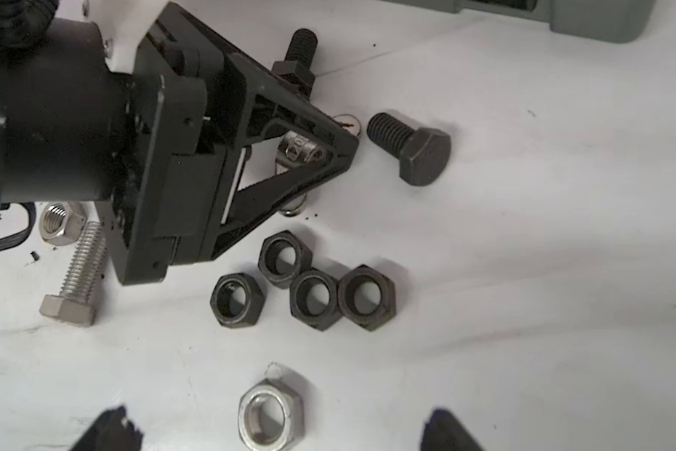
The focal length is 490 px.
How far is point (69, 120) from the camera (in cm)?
14.0
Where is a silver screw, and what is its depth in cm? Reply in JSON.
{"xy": [78, 274], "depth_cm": 25.2}
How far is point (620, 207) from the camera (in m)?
0.173
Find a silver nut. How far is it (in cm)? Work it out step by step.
Location: (270, 422)
Opposite edges: (242, 440), (300, 394)
Span in the image = √((300 − 242)² + (440 − 394)²) = 74 px
Real span ≈ 2.8 cm
Depth = focal length × real span / span in the image = 490 × 2.8 / 74 = 18.5 cm
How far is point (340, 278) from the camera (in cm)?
19.5
